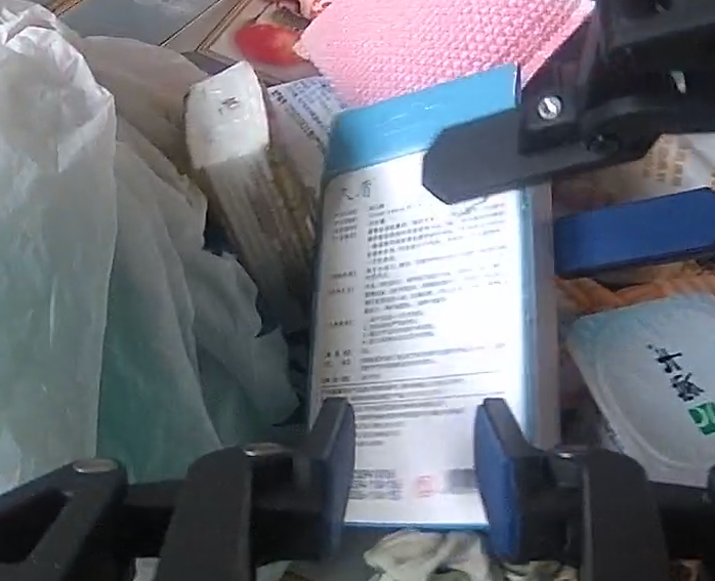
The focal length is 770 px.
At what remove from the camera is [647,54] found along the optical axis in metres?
0.112

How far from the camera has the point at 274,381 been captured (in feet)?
0.662

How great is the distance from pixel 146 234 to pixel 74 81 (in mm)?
43

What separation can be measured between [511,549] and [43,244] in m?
0.110

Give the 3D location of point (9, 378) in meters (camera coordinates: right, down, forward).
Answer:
(-0.069, 0.018, 0.141)

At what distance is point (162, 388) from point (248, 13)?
12.27 inches

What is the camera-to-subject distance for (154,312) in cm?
17.1

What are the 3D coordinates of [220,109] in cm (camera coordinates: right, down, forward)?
(-4.0, -5.2, 21.5)

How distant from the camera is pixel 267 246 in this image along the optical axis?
21.4 cm

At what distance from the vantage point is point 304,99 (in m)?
0.293

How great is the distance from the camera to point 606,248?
19.6 cm

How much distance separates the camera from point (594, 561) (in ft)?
0.242

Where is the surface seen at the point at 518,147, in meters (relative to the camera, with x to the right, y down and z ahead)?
(0.036, -0.032, 0.165)

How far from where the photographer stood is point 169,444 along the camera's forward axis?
0.170 metres

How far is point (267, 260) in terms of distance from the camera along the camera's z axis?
215 mm

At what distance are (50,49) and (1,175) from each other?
47 mm

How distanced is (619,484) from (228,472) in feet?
0.164
